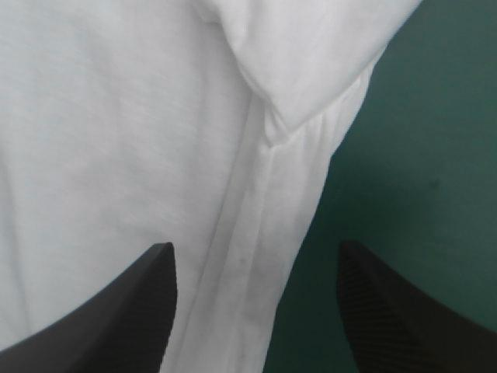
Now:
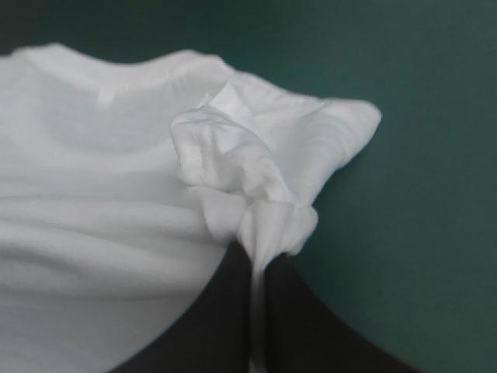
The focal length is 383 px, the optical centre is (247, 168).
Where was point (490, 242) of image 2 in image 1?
out of view
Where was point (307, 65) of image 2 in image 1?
out of view
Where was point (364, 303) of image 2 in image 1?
[402, 205]
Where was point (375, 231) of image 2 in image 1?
[439, 65]
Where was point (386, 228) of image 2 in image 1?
[463, 57]
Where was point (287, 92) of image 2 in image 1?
out of view
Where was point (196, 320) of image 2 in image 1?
on the gripper
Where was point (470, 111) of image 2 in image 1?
out of view
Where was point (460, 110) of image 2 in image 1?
out of view
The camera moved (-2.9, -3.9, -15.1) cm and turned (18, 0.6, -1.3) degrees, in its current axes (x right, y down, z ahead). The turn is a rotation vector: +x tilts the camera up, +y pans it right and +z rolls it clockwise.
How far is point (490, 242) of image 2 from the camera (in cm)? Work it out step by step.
Same point in image 1: out of view, so can't triangulate
Estimated depth: about 28.8 cm
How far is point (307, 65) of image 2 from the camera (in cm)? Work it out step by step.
Same point in image 1: out of view, so can't triangulate
Estimated depth: about 32.8 cm
